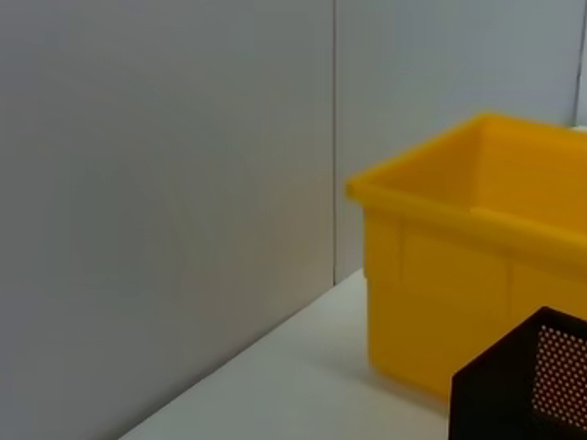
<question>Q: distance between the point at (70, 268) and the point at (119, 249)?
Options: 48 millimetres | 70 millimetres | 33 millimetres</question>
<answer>33 millimetres</answer>
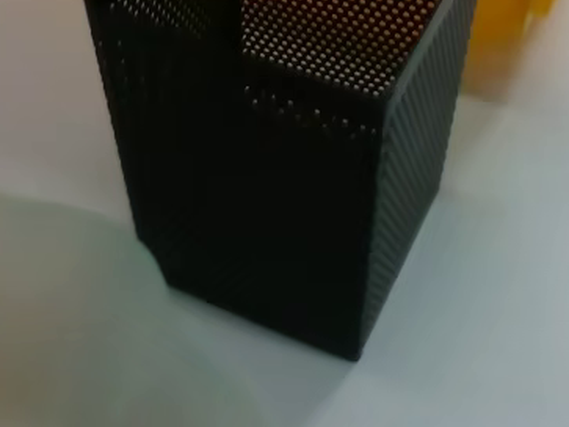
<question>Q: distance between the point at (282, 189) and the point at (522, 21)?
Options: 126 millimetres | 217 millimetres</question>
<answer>126 millimetres</answer>
